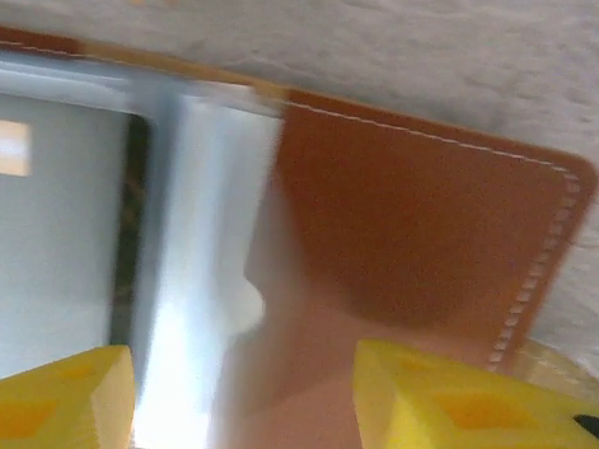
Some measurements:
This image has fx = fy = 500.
L/R offset to the greyish credit card at pixel (12, 193) = Left by 5 cm.
